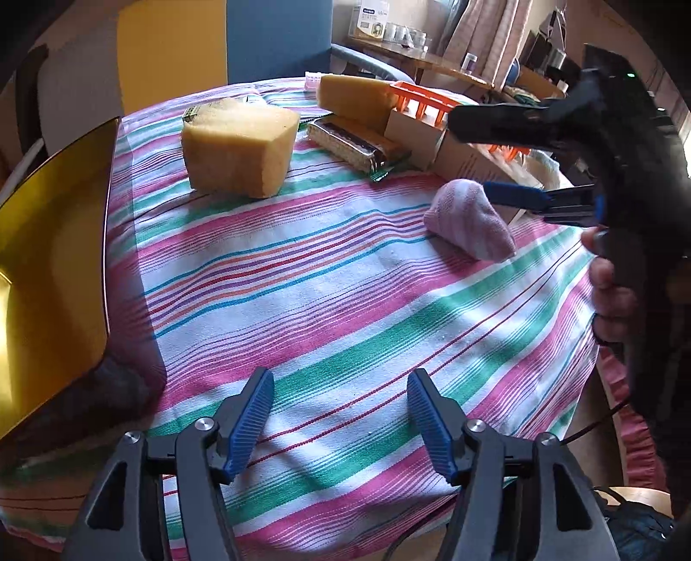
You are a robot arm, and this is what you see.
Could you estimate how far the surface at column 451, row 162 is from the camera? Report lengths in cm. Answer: 20.6 centimeters or so.
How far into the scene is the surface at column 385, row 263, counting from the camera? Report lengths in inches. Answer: It's 6.3 inches away.
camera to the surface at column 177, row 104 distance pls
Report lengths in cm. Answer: The surface at column 177, row 104 sits about 25.2 centimeters away.
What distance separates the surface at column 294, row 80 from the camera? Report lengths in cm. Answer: About 31.9 centimeters.
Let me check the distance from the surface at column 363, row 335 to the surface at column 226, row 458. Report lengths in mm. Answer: I'd say 89 millimeters.
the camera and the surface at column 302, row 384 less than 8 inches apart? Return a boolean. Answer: true
